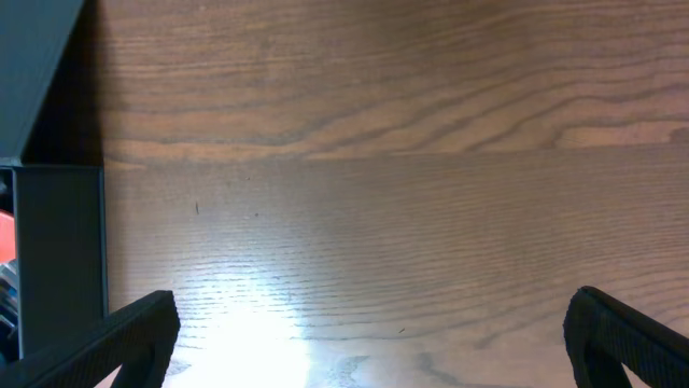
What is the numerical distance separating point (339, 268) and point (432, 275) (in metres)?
0.083

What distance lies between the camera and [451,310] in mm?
316

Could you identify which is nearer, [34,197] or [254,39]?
[34,197]

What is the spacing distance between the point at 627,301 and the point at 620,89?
19.0 centimetres

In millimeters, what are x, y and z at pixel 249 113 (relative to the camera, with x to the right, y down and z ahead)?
(-80, -68, 304)

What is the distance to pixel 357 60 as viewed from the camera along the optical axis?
301mm

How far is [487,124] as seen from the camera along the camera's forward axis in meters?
0.305

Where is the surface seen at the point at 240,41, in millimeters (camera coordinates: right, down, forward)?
(-87, -130, 300)

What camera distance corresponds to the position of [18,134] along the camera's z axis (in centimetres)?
23.1

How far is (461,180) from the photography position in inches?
12.14

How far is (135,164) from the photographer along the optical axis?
0.306 m

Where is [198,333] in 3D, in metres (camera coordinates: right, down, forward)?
(-0.130, 0.128, 0.316)

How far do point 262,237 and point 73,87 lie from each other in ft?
0.687

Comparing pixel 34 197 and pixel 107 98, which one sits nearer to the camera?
pixel 34 197

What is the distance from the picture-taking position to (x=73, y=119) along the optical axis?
30.3cm

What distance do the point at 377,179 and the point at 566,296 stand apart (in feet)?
0.669

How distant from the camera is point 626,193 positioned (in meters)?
0.309

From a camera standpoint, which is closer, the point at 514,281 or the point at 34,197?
the point at 34,197

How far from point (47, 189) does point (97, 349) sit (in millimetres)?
247

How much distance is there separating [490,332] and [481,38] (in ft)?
0.860

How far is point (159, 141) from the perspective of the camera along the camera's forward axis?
0.305m
